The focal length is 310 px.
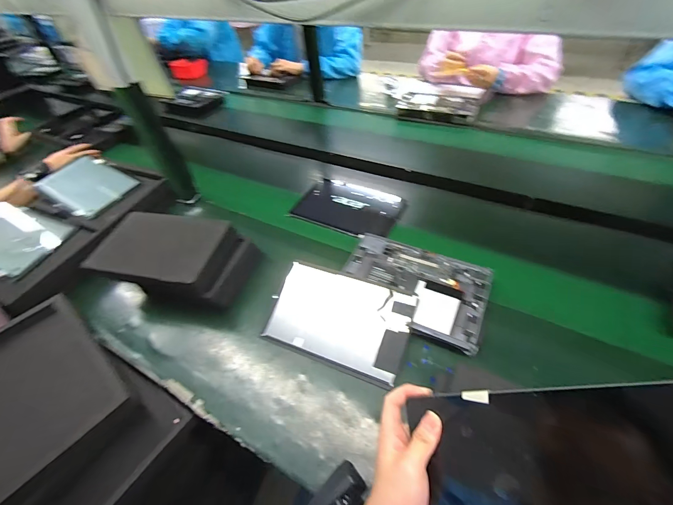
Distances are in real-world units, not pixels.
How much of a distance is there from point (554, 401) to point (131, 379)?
0.73 metres

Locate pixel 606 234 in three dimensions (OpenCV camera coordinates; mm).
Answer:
(599, -41, 681)

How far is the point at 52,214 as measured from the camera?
77.2 cm

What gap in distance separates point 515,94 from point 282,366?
125.9 cm

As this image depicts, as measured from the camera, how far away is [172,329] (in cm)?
61.8

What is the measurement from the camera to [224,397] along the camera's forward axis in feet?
1.64

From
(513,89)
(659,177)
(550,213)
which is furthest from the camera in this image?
(513,89)

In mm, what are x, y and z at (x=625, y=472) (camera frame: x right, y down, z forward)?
(431, 328, 459)

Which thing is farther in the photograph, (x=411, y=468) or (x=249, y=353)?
(x=249, y=353)

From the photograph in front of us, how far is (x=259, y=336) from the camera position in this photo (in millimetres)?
568

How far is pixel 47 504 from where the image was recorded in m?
0.45

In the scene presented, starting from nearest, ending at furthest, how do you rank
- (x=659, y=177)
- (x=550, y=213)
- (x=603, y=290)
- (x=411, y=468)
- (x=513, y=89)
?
(x=411, y=468) < (x=603, y=290) < (x=550, y=213) < (x=659, y=177) < (x=513, y=89)

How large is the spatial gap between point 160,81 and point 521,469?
1401 mm

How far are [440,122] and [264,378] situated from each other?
0.96 m

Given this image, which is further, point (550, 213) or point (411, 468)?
point (550, 213)

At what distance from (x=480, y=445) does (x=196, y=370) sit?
525 millimetres

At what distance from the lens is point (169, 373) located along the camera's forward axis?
54.0cm

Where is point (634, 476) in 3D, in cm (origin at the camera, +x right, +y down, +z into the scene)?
(43.8, 33.1, 45.3)

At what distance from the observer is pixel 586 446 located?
49.2cm

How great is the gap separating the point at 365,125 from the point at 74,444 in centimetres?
113.9

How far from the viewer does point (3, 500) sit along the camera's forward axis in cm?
41.4

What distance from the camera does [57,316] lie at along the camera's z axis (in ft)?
1.91

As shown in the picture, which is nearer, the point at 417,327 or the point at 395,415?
the point at 395,415
